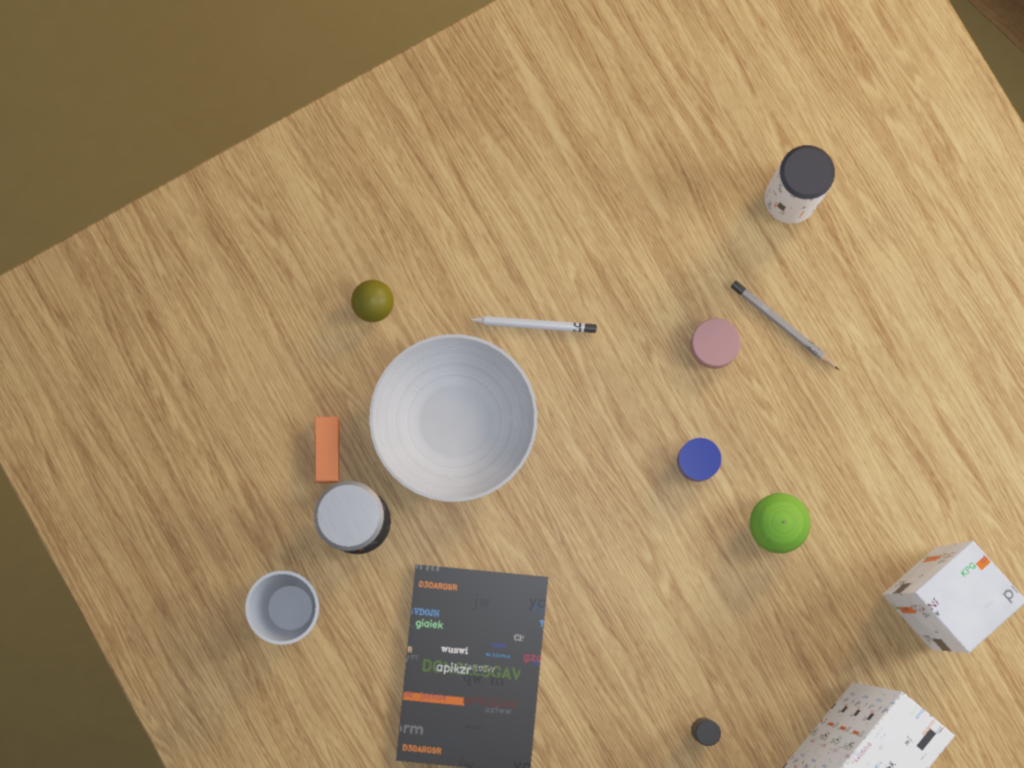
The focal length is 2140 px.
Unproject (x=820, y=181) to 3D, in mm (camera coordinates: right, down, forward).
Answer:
(293, -193, 2032)

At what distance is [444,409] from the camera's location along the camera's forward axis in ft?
7.023

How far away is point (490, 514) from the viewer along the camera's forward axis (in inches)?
83.98

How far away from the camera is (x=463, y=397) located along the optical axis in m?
2.142

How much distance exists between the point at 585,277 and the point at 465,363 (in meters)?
0.151

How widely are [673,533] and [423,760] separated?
1.093 feet

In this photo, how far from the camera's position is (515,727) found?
2.099 metres

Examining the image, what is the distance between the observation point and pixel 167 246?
216.4 centimetres

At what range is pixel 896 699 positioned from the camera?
1.836m

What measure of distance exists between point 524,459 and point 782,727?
0.368 meters

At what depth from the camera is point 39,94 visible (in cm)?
309.5

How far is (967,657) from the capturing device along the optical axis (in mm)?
2116

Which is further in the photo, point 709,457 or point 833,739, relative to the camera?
point 709,457

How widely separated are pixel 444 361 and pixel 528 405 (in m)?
0.097

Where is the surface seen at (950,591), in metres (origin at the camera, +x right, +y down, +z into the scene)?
(0.399, 0.189, 1.945)

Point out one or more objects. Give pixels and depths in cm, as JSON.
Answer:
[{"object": "book", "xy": [472, 668], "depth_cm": 210.5}, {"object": "block", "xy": [327, 450], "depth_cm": 212.2}]

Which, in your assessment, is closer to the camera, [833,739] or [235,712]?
[833,739]
